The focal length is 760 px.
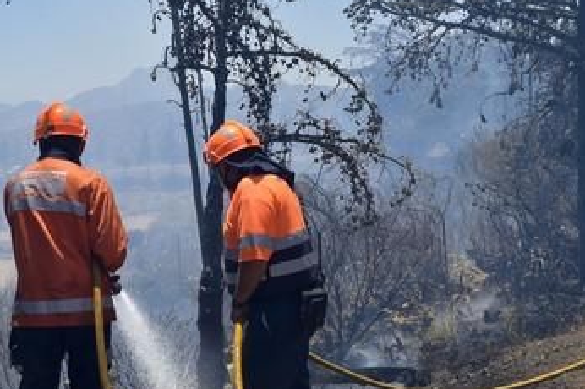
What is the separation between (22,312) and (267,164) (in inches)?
65.6

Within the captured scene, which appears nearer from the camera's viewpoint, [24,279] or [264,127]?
[24,279]

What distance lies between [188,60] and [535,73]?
1432 centimetres

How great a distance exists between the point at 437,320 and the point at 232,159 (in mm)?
15541

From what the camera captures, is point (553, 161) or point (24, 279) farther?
point (553, 161)

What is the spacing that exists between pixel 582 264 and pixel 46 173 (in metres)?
16.2

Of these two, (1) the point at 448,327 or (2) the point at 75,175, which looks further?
(1) the point at 448,327

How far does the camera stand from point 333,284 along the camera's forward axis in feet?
61.0

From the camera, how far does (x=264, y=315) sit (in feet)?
14.3

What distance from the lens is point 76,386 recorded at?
4.35 m

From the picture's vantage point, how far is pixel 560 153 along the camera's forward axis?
18.3 metres

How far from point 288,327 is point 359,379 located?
1.79 metres

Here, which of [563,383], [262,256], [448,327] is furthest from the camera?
[448,327]

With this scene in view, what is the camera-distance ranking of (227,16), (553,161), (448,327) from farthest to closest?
(553,161) → (448,327) → (227,16)

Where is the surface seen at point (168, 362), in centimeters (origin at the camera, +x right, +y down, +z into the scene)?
(-297, 401, 1794)

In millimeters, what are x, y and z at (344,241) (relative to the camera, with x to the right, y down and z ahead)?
(1228, 1143, 18973)

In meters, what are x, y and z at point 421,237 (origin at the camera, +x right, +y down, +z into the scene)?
(3.72, 1.27, 22.88)

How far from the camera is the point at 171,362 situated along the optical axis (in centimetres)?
1876

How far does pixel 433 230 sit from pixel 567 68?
27.0 ft

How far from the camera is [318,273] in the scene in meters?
4.64

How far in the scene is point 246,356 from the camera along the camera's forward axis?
14.4ft

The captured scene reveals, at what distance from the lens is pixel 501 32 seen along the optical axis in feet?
58.7

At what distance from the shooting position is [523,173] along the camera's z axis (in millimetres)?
26215
